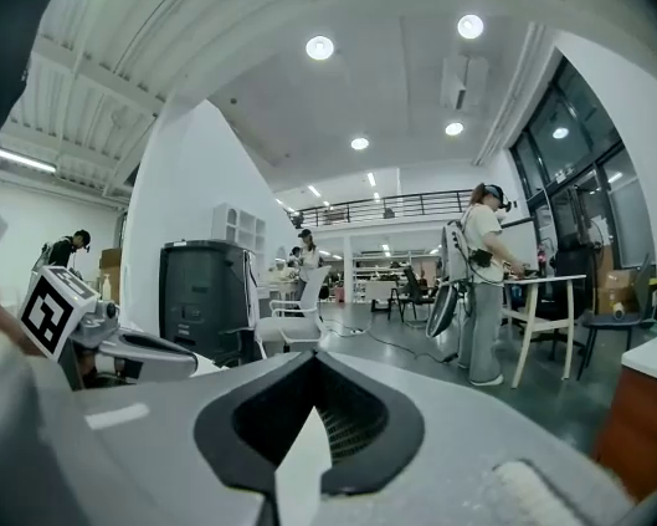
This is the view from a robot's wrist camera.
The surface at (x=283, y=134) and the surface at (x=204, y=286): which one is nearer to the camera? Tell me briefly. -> Looks like the surface at (x=204, y=286).
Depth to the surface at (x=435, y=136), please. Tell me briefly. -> Depth: 4.86 m.
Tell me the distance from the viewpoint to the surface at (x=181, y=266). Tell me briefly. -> 1.06 m, roughly.
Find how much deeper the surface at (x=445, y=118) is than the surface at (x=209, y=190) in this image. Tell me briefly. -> Estimated 1.92 m.
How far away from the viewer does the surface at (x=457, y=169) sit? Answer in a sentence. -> The depth is 5.31 m.
